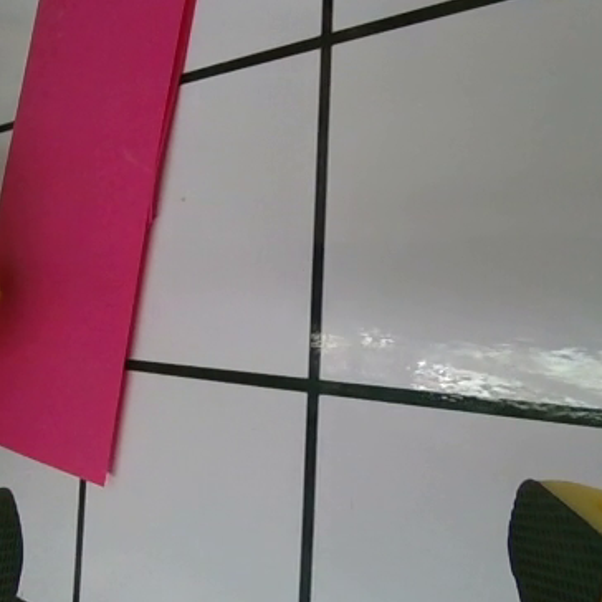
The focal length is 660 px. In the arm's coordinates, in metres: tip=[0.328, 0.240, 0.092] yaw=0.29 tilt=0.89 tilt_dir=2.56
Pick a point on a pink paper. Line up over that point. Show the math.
Pink paper: pixel (106, 60)
Going straight down, the gripper lands at: (474, 464)
Error right in the picture ≈ -0.129 m
Error up in the picture ≈ 0.146 m
Picture right, in the arm's axes = (cos(yaw), sin(yaw)) = (cos(0.29), sin(0.29)) = (0.958, 0.286)
Picture up, in the arm's axes = (-sin(yaw), cos(yaw)) = (-0.286, 0.958)
Move = error right · picture right + error up · picture up = -0.129 · (0.958, 0.286) + 0.146 · (-0.286, 0.958) = (-0.165, 0.103) m
Target = tip + move = (0.328, 0.240) + (-0.165, 0.103) = (0.163, 0.343) m
Length of the move = √((-0.165)² + 0.103²) = 0.195 m
Lined up before the move (within 0.02 m)? 0.195 ≥ 0.02, so no
